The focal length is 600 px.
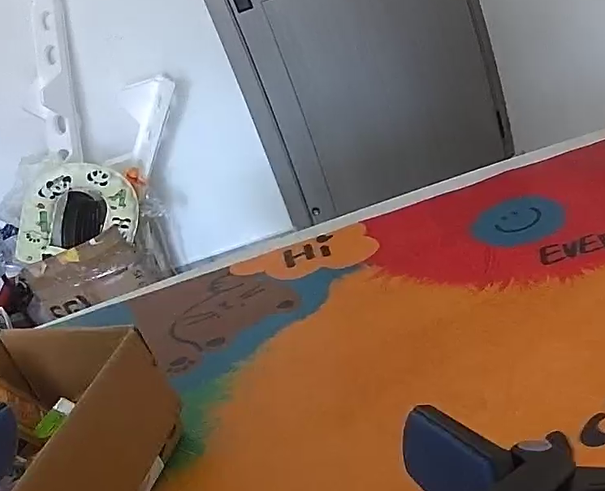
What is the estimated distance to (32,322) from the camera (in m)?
2.080

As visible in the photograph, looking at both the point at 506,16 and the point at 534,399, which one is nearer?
the point at 534,399

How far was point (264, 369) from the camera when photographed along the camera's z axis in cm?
48.7

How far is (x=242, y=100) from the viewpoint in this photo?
1985mm

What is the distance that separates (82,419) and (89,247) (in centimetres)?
153.5

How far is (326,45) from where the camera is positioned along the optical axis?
1.942 metres

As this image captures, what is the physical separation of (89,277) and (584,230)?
1.620 meters

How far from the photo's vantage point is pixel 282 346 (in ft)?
1.666

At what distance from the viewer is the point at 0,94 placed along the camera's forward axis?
1874 mm

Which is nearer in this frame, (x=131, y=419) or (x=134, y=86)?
(x=131, y=419)

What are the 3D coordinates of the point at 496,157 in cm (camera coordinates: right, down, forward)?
(72.5, -32.3, 216.2)

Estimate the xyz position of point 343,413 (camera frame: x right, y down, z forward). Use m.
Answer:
(0.031, 0.116, 0.413)

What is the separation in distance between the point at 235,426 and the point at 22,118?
1839 mm

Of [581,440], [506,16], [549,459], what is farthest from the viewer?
[506,16]

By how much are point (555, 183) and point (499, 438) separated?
13.41 inches

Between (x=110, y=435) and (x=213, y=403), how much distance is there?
0.122 metres

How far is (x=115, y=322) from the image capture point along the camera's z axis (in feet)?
2.101

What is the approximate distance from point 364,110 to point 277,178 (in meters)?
0.385

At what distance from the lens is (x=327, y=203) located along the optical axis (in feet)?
7.131

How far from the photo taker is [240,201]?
2134mm

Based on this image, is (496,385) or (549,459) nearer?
(549,459)

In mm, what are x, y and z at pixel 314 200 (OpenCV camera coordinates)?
(45, -161, 2164)

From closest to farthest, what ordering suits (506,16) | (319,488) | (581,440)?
(581,440) < (319,488) < (506,16)
